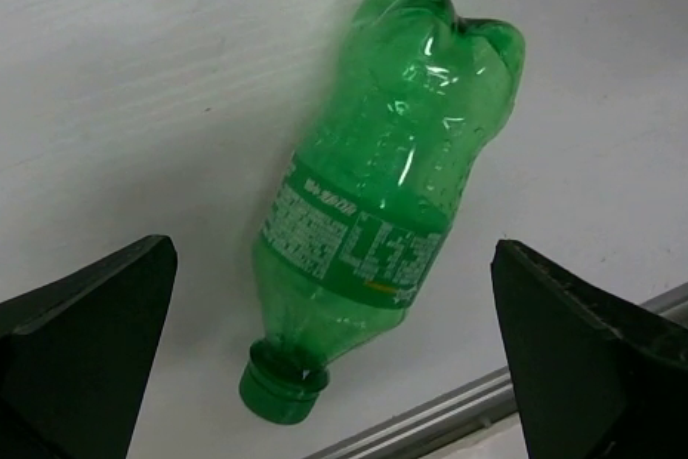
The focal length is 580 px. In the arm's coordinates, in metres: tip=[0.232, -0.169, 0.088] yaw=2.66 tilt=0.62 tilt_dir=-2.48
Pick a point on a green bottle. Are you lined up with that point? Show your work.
Green bottle: at (354, 231)
Where the gripper would land if lowered vertically: (302, 204)
Error right in the image ≈ 0.014 m
Error up in the image ≈ -0.006 m
Image right, in the arm's axes = (cos(yaw), sin(yaw)) = (cos(2.66), sin(2.66)) = (-0.886, 0.463)
Image up, in the arm's axes = (-sin(yaw), cos(yaw)) = (-0.463, -0.886)
Move = error right · image right + error up · image up = 0.014 · (-0.886, 0.463) + (-0.006) · (-0.463, -0.886) = (-0.010, 0.012) m
New position = tip + move = (0.232, -0.169) + (-0.010, 0.012) = (0.222, -0.157) m
Length of the move = √((-0.010)² + 0.012²) = 0.016 m
Lined up (within 0.02 m)? 0.016 < 0.02, so yes
